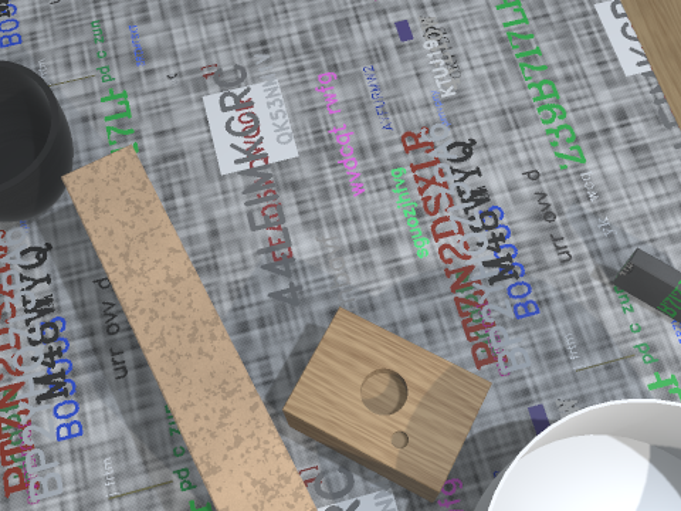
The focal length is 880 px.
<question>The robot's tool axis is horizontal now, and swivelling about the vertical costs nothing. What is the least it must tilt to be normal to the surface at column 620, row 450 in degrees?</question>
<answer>~90 degrees</answer>
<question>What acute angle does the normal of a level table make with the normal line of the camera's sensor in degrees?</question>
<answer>~22 degrees</answer>
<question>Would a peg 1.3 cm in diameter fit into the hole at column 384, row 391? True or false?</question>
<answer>true</answer>
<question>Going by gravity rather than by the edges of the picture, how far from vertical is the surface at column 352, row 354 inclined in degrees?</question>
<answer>~90 degrees</answer>
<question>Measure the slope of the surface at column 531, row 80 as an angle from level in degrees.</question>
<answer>~0 degrees</answer>
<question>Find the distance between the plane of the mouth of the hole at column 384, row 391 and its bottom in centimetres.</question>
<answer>~0.9 cm</answer>
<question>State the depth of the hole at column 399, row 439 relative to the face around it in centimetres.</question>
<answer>~0.4 cm</answer>
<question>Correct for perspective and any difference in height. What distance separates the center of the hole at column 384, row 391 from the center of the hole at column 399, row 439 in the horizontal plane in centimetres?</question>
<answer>~2.4 cm</answer>
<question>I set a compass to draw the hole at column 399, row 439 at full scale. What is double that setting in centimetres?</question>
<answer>~0.8 cm</answer>
